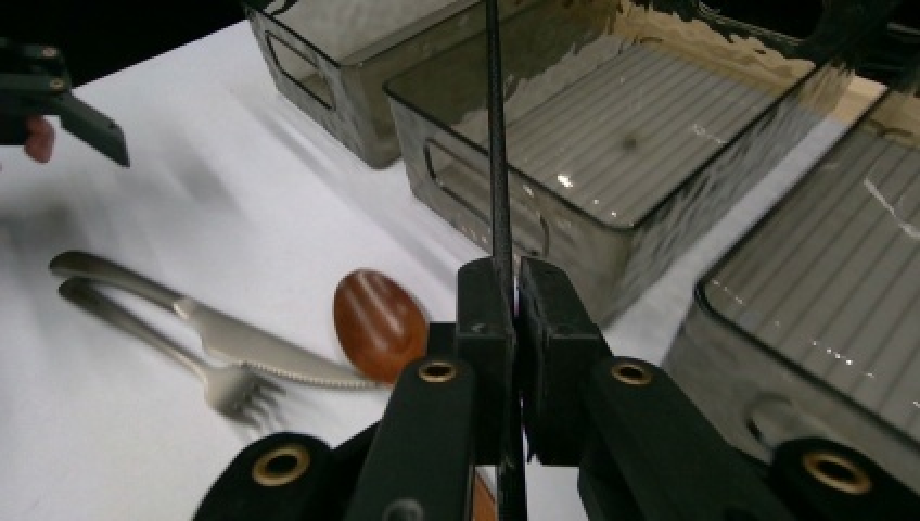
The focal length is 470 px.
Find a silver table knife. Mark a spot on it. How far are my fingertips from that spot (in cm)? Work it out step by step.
Where the fingertips would meet: pixel (496, 287), depth ≈ 11.2 cm
Silver table knife: pixel (237, 341), depth ≈ 24.4 cm
Ahead = object depth - fingertip depth = 24.4 - 11.2 = 13.2 cm
Right of the fingertips ≈ -12.4 cm
Down from the fingertips ≈ 3.6 cm
Distance = sqrt(ahead^2 + right^2 + down^2) = sqrt(13.2^2 + (-12.4)^2 + 3.6^2) = 18.5 cm
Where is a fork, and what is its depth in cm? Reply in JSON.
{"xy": [235, 385], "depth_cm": 22.9}
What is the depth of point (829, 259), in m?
0.241
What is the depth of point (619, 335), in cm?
22.7
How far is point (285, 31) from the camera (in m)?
0.296
